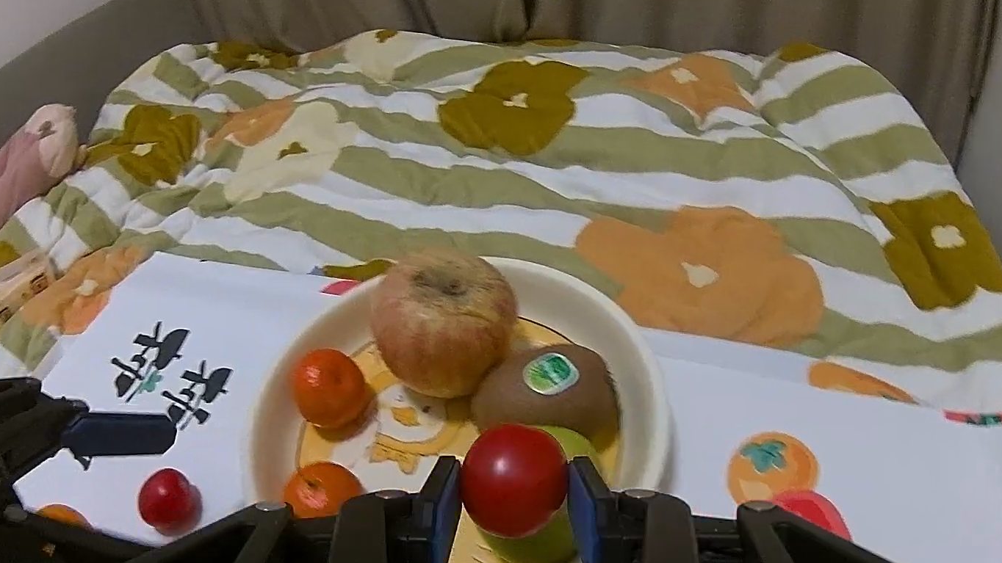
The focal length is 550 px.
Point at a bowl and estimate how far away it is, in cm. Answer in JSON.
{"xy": [393, 450], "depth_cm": 26.1}
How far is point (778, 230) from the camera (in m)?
0.582
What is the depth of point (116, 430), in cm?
17.2
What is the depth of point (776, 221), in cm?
59.0
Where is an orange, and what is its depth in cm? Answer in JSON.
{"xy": [332, 393], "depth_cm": 25.4}
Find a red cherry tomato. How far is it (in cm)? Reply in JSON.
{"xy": [516, 470], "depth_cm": 13.1}
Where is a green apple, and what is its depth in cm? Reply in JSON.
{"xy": [544, 549], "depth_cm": 19.1}
